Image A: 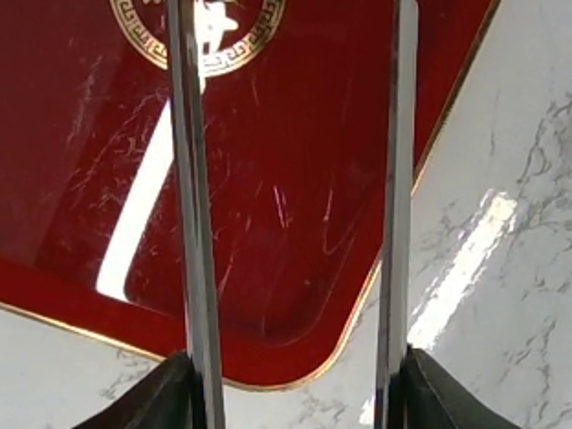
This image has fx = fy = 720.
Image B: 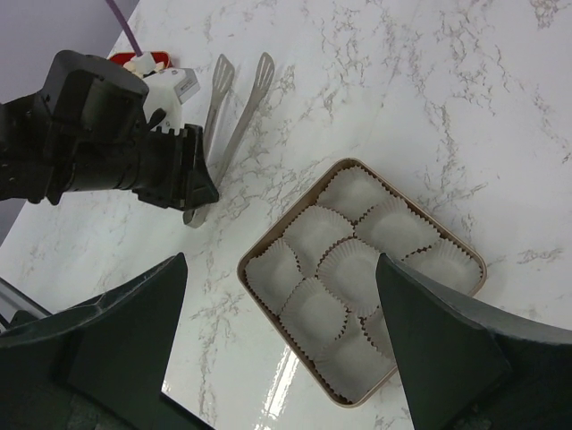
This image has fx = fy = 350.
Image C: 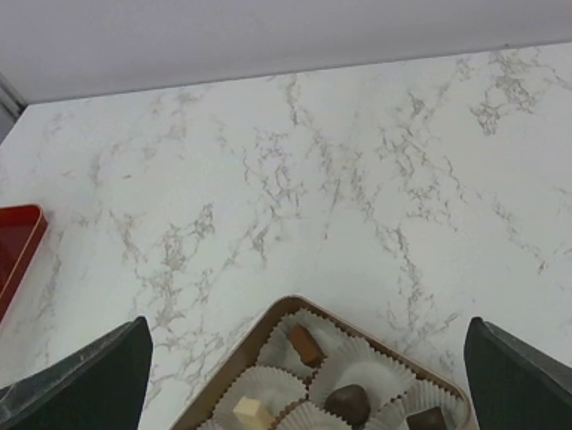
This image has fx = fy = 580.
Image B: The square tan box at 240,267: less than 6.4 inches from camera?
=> no
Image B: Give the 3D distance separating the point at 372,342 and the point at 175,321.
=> Roughly 9.9 inches in a straight line.
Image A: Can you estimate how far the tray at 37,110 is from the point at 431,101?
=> Roughly 5.1 inches.
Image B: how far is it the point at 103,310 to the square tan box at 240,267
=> I get 11.7 inches.
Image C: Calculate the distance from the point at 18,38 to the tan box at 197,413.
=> Somewhere around 27.2 inches.
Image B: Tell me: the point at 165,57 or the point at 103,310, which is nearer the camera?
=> The point at 103,310 is closest.
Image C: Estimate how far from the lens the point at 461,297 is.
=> The point at 461,297 sits about 19.1 inches away.
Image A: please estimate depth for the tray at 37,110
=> The camera is 9.6 inches from the tray at 37,110.
